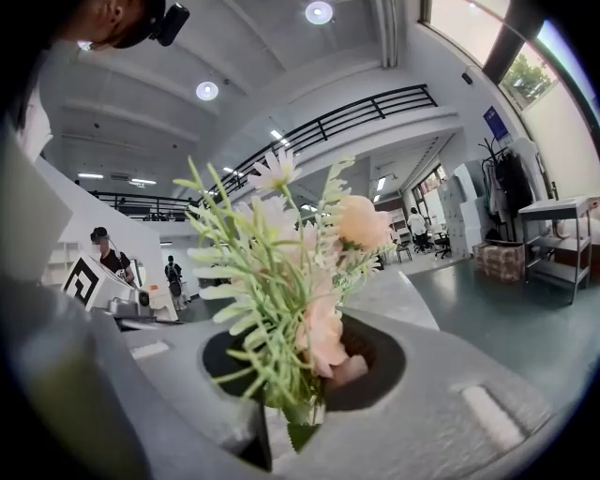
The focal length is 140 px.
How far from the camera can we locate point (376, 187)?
4.485m

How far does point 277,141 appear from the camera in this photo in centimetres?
316.8

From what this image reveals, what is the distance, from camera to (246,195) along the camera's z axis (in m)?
3.466

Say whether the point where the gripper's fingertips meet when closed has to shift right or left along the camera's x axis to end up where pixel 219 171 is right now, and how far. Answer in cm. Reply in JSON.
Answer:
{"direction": "left", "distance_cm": 399.6}

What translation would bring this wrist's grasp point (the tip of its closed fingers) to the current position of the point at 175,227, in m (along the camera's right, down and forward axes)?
(-4.289, -0.356, 3.737)

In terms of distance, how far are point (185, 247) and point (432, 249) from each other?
8.761 metres

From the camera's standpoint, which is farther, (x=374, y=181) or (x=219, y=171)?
(x=219, y=171)

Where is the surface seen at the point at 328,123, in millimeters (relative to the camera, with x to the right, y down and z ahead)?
(565, -2532, 2667)

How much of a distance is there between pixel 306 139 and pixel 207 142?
4384mm

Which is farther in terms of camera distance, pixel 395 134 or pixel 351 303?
pixel 395 134

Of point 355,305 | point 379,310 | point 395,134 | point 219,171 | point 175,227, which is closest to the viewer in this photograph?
point 379,310

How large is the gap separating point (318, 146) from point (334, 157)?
0.386m

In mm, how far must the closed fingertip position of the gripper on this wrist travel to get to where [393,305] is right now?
521

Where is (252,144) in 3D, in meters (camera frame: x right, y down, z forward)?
(-2.092, -3.782, 5.103)

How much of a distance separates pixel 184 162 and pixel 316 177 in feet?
20.739

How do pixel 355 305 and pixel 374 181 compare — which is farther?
pixel 374 181

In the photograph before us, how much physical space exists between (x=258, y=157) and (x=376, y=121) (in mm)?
3264

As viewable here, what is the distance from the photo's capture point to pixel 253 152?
5584 mm

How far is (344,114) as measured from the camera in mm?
2486

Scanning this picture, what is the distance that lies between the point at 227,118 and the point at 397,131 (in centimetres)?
528.2

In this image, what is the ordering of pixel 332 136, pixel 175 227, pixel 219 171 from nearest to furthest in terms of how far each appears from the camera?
pixel 332 136 < pixel 175 227 < pixel 219 171

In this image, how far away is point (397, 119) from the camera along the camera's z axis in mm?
1872

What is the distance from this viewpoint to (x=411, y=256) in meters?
4.026

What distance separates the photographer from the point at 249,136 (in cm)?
460.4

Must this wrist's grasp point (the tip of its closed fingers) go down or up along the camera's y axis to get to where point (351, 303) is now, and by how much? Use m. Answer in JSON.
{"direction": "down", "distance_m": 0.242}

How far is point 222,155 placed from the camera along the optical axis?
4.973m

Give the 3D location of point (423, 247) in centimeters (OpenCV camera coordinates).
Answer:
(427.5, 38.3, 418.5)
